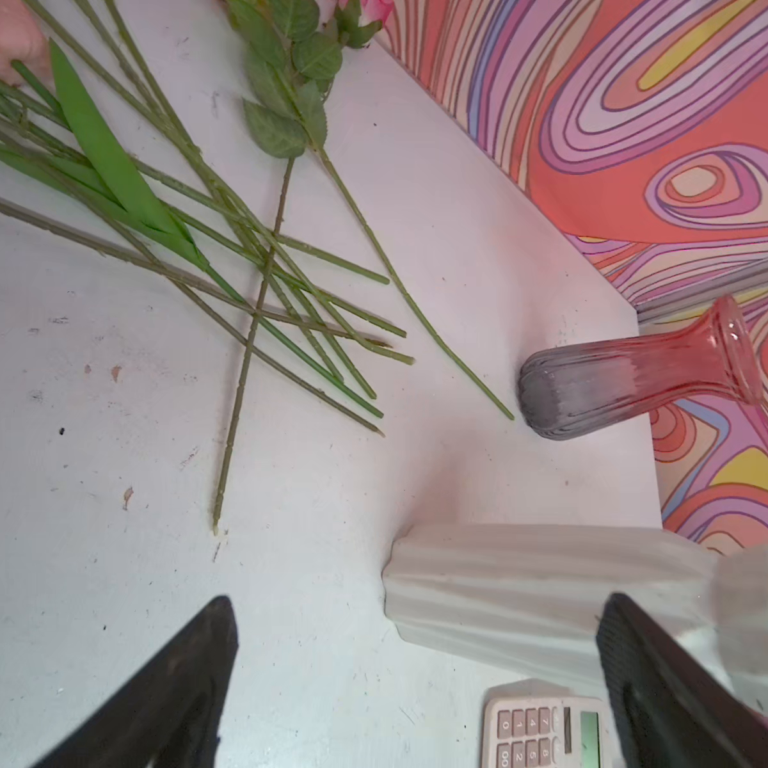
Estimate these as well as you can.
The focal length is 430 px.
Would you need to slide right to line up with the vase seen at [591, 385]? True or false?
true
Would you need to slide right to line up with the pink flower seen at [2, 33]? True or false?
false
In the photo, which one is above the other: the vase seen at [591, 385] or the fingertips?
the vase seen at [591, 385]
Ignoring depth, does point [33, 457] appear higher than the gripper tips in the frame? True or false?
true
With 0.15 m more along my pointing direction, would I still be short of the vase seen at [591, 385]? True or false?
true
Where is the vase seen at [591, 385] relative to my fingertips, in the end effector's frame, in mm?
187 mm to the right, then 122 mm down, then 337 mm forward
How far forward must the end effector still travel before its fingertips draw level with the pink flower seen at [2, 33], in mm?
~197 mm
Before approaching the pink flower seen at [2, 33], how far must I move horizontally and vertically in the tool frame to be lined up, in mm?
199 mm to the left, then 133 mm up
